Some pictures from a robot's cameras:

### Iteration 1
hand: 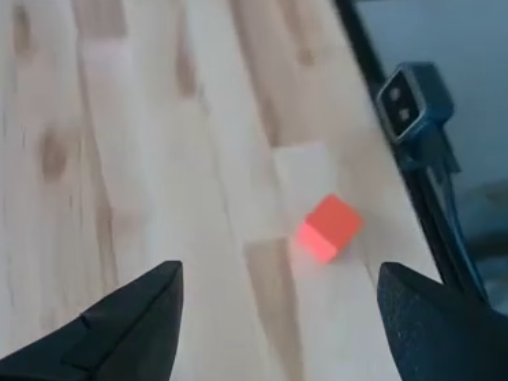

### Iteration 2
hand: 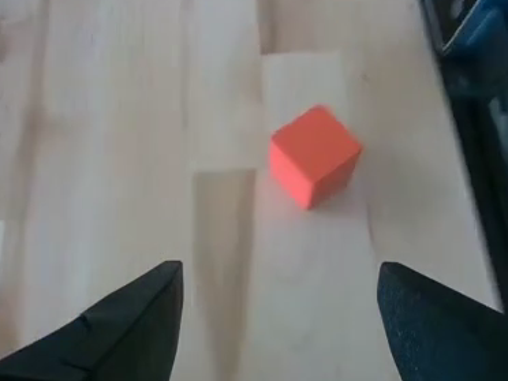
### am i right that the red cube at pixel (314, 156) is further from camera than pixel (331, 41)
no

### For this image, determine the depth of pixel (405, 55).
0.246 metres from the camera.

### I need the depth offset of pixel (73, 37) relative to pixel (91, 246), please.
About 0.051 metres further away.

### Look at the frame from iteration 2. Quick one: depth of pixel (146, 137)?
Roughly 0.232 metres from the viewpoint.

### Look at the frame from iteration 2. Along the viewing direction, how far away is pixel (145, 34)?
Maybe 0.258 metres.

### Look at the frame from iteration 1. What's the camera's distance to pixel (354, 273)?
I'd estimate 0.307 metres.

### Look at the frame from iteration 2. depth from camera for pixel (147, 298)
Approximately 0.081 metres.

